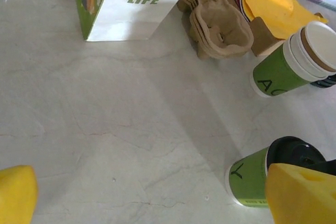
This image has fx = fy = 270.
- Estimate how far the takeout coffee at (249, 179) sits to the left or right of the gripper tips.
- 0.132 metres right, approximately.
- Question for the scene: gripper goes 0.5 metres ahead in its facing direction — is the takeout coffee at (249, 179) still beyond it? True or false?
- false
